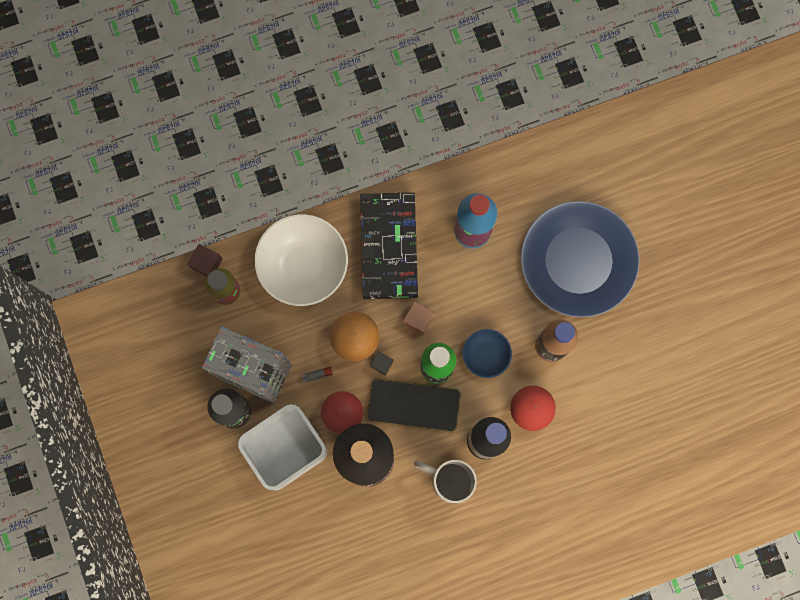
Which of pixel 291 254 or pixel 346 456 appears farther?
pixel 291 254

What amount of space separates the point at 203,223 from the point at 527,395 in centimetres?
129.2

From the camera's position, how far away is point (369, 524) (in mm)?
1997

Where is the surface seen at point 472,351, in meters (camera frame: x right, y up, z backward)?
(0.119, -0.085, -2.038)

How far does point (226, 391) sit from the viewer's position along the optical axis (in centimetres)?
192.1

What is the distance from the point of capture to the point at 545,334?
6.313 ft

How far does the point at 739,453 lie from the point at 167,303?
0.971 m

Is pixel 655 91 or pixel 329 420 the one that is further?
pixel 655 91

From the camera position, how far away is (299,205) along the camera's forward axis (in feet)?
9.914

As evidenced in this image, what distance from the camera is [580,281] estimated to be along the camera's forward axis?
205.8cm

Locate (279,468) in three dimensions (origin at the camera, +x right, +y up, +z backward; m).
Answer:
(-0.195, -0.273, -2.008)

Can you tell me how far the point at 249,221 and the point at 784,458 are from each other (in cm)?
147.8

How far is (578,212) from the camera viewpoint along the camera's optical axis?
2.068 m

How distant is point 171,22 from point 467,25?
0.740 metres

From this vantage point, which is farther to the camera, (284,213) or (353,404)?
(284,213)

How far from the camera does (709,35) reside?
3.094 metres

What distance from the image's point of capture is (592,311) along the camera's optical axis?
6.683 feet
